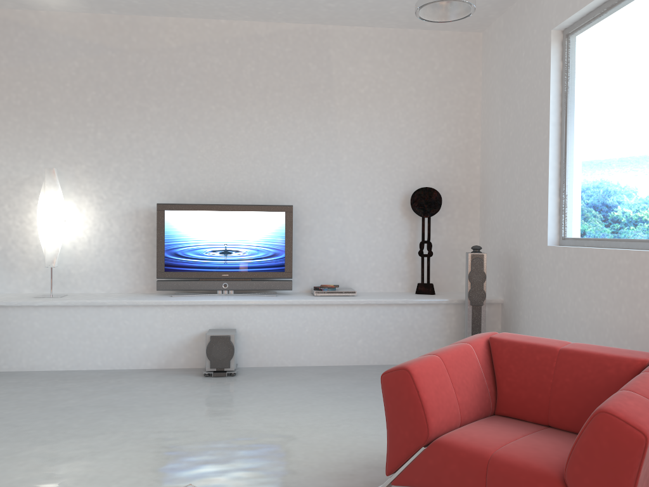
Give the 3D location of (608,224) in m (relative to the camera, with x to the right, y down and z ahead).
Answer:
(2.08, -0.14, 4.11)

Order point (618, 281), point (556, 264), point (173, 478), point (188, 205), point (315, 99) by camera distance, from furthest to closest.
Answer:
1. point (315, 99)
2. point (188, 205)
3. point (556, 264)
4. point (618, 281)
5. point (173, 478)

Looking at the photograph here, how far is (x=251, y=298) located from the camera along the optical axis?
5441 millimetres

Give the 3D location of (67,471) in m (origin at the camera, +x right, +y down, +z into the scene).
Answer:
(-1.38, 1.23, 3.02)

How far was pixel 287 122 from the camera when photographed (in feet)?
19.6

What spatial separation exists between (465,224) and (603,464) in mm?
4361

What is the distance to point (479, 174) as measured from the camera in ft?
20.4

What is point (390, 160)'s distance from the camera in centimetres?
609

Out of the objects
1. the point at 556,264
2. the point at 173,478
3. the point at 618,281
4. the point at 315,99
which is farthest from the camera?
the point at 315,99

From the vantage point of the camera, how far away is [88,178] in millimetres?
5748

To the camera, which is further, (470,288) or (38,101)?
(38,101)

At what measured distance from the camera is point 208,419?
3.88 metres

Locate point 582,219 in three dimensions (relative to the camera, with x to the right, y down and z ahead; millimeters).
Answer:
(2041, -188, 4441)

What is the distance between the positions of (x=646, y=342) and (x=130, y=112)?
5.01 m

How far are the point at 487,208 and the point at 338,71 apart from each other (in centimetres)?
215

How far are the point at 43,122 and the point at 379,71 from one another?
351 cm

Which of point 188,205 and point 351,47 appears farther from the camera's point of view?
point 351,47

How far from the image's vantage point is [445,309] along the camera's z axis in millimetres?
5576

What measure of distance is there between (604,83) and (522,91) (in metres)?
1.09

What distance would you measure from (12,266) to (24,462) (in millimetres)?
3113

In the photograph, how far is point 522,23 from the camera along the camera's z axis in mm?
5215

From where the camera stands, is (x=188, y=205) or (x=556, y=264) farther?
(x=188, y=205)

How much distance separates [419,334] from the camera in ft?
18.2
